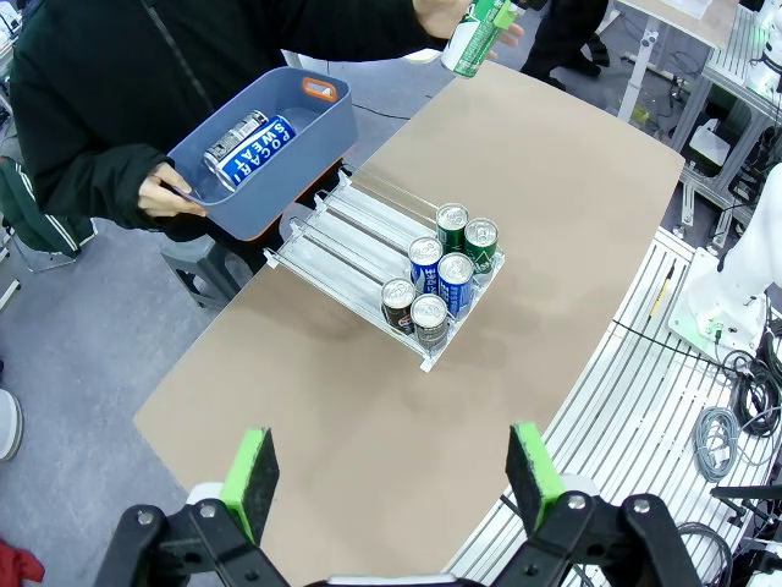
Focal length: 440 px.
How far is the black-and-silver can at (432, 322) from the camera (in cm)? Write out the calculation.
True size ≈ 4.9 cm
Edge pixels: (413, 322), (447, 322)
Apparent size = 447 - 413 = 34 px
Depth = focal length · true size / apparent size = 440 · 4.9 / 34 = 63.4 cm
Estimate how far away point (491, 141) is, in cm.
90.7
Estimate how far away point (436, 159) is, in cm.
89.8
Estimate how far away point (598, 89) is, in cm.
216.5
